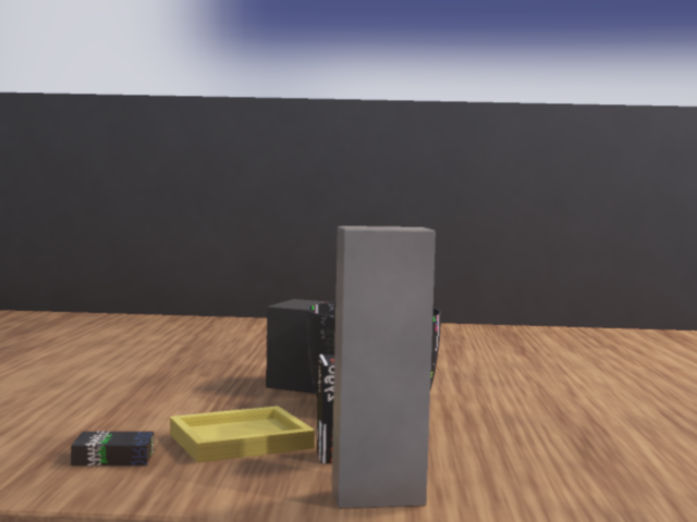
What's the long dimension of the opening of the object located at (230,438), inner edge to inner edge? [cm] 7.7
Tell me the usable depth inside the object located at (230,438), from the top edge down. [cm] 0.8
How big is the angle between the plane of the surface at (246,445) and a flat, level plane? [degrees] 90
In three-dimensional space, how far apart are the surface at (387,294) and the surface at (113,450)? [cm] 22.7
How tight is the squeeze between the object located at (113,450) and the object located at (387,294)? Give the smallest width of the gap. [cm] 13.3
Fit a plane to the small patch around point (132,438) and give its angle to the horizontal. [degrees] 0
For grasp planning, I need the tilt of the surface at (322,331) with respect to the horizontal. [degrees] 89
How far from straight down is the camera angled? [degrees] 85
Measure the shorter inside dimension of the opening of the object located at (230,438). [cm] 6.2
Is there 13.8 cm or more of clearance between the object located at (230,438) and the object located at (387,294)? no
